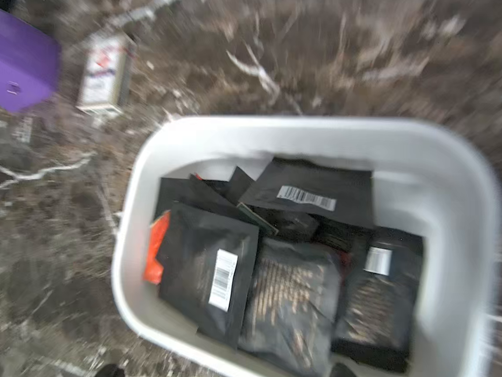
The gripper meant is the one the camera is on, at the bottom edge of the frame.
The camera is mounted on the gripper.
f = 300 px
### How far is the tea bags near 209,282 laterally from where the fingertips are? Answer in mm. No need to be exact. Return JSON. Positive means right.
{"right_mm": -9}

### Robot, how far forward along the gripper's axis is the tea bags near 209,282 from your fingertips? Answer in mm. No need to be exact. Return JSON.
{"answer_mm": 111}

